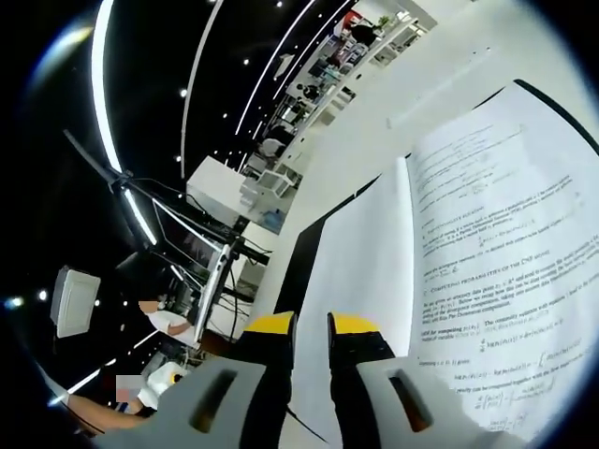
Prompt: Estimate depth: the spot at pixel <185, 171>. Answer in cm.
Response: 377.9 cm

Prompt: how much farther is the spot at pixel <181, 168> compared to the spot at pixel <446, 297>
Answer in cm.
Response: 342.1 cm

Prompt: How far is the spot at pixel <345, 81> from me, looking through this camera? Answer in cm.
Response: 175.4 cm

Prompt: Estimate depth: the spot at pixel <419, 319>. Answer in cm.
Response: 10.7 cm

